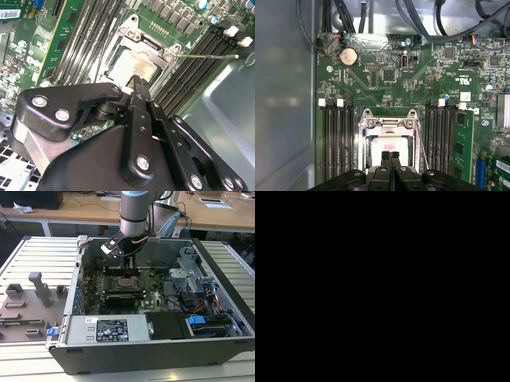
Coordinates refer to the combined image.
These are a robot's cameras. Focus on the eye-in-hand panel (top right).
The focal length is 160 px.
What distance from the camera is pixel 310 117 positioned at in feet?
0.604

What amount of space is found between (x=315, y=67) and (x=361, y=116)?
0.267 feet

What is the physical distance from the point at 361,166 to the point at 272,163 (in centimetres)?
10.1

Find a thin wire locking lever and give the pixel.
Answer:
[422,145]

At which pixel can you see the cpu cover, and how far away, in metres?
(388, 123), 0.189 metres

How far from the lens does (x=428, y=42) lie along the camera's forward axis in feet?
0.637

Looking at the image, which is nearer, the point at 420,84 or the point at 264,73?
the point at 264,73

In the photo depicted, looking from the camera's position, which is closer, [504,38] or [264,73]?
[264,73]

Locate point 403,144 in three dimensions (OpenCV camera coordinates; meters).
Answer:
(0.026, 0.056, 0.188)

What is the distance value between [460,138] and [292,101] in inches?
7.10

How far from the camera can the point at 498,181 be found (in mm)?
167

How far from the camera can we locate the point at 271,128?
0.116m

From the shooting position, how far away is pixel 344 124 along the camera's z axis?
19.2 cm

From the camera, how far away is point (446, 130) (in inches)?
7.58

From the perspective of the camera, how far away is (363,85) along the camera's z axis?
0.634 ft

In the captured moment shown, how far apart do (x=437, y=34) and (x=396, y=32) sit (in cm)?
5.3

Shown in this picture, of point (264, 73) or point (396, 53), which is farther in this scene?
point (396, 53)

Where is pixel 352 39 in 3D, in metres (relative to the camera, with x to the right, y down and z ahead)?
(-0.035, -0.071, 0.192)

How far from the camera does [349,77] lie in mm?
193
